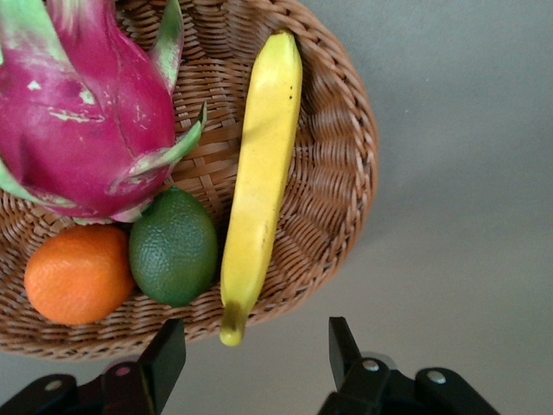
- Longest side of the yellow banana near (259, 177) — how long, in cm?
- 19 cm.
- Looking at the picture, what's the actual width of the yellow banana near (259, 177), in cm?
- 3 cm.
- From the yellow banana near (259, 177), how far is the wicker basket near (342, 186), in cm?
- 6 cm.
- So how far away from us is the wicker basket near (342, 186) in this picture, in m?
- 0.23 m.
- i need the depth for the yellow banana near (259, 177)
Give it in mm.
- 226 mm.
